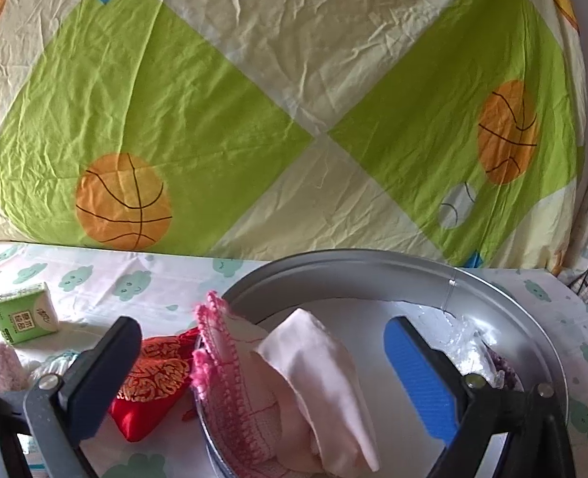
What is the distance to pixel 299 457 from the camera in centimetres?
12.8

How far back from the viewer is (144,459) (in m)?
0.128

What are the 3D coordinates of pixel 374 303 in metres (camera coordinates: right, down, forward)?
(0.090, 0.071, 0.309)

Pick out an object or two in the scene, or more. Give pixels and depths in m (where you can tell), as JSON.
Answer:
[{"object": "red embroidered pouch", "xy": [151, 382], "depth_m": 0.159}, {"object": "basketball-print sheet", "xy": [223, 77], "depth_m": 0.273}, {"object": "pink-edged knitted cloth", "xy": [237, 392], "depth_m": 0.134}, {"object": "round metal tin", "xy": [509, 306]}, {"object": "green tissue pack", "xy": [25, 313], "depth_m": 0.180}, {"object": "pale pink cloth", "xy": [328, 392], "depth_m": 0.142}]

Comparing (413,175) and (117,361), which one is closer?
(117,361)

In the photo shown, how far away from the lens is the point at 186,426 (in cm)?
16.1

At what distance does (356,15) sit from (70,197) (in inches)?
17.08

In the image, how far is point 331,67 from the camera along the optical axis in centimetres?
28.1

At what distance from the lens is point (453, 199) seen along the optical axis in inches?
14.56

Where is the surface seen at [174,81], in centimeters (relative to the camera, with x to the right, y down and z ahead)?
(-12.7, -17.4, 26.9)

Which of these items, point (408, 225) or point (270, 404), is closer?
point (270, 404)

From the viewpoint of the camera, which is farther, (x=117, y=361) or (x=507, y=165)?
(x=507, y=165)

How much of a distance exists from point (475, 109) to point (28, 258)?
0.720 metres

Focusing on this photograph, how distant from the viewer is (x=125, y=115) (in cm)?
27.4

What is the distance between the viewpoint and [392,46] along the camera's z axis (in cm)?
26.9

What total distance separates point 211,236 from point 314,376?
276 millimetres

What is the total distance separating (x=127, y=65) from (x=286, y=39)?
7.27 inches

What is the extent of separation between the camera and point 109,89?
260 mm
